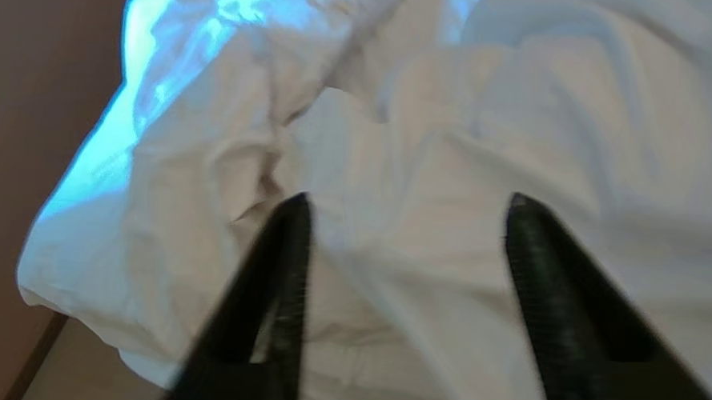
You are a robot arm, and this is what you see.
Q: Can you tell how far the point at [42, 360] is from the camera?
Options: 0.6m | 1.7m | 1.0m
A: 1.7m
Q: Nearer to camera: the point at [193, 2], or the point at [83, 361]?
Options: the point at [83, 361] | the point at [193, 2]
A: the point at [193, 2]
Q: Please report the distance between the lens and the point at [681, 326].
Options: 0.8m | 0.4m | 1.2m | 0.5m
A: 0.4m
Q: Tell me the distance between the camera and the point at [113, 387].
Options: 1.5m | 2.5m
A: 1.5m
